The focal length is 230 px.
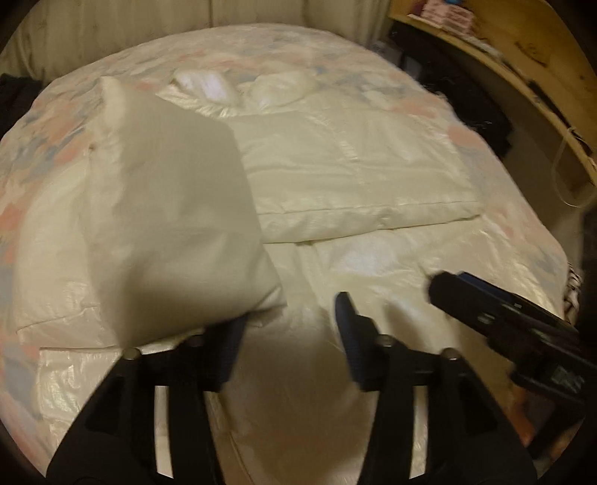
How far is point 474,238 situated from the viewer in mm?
214

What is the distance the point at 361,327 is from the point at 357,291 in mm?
79

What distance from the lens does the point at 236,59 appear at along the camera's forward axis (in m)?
0.47

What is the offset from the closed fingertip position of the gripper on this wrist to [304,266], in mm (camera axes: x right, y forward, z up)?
(7, 37, 14)

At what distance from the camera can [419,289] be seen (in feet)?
0.56

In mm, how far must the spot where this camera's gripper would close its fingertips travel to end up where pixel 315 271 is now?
41

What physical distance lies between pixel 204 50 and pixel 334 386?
837 millimetres

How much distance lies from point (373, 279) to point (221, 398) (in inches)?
5.45

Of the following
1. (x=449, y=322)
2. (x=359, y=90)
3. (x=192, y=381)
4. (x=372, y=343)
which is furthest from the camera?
(x=359, y=90)

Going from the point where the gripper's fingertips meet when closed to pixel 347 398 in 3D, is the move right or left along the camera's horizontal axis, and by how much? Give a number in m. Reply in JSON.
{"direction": "right", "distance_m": 0.033}

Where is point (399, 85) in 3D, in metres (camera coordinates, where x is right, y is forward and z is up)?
(0.323, 0.545, 0.468)

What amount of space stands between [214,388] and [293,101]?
338mm

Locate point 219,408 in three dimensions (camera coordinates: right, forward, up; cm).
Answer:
(-4.4, 10.3, -10.0)

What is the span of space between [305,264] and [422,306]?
0.342ft

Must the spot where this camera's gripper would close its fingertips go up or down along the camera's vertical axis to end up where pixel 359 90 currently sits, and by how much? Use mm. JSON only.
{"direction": "up", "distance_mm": 387}

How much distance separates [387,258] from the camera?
0.604ft

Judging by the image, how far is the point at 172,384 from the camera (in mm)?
54

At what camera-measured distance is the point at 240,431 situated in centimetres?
9.7

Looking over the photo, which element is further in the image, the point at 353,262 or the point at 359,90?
the point at 359,90

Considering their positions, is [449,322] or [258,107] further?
[258,107]

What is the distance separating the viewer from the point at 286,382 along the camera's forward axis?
0.12 meters

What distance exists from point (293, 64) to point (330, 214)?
1.789ft

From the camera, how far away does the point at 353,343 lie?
0.08 m

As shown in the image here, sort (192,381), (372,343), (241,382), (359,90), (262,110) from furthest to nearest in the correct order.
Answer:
(359,90)
(262,110)
(241,382)
(372,343)
(192,381)

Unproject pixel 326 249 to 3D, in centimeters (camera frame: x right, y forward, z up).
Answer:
(2.5, 18.1, -0.9)

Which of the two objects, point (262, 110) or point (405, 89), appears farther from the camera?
point (405, 89)

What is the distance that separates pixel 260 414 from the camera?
0.10 m
